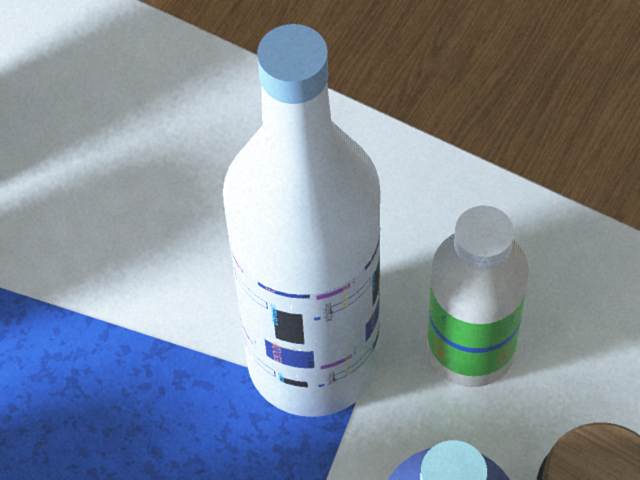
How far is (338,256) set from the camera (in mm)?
842

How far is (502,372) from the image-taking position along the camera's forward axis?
1.002 metres

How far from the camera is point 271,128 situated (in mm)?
787

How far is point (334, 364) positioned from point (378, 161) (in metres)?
0.181

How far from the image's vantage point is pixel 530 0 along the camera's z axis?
2.102m

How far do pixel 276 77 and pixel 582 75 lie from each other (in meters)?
1.345

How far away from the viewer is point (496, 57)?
2.063 meters

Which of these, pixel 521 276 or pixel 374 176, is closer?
pixel 374 176

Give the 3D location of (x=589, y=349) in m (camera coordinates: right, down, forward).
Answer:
(0.155, 0.063, 1.015)

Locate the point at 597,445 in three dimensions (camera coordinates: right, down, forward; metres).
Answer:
(0.138, 0.102, 0.877)

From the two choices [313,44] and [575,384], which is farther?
[575,384]

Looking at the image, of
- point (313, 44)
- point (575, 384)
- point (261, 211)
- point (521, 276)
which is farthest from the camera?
point (575, 384)

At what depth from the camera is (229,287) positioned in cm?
104.1

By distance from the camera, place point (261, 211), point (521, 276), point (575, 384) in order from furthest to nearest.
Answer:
1. point (575, 384)
2. point (521, 276)
3. point (261, 211)

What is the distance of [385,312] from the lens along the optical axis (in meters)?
1.030

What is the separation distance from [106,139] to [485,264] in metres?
0.300

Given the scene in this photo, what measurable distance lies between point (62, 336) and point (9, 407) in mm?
52

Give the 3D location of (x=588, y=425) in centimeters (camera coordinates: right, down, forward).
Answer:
(13.4, 9.3, 88.3)

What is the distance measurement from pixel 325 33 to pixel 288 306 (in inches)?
48.72

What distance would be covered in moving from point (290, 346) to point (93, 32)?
0.313m

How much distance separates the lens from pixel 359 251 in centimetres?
85.4

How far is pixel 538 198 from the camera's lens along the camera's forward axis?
1065 millimetres
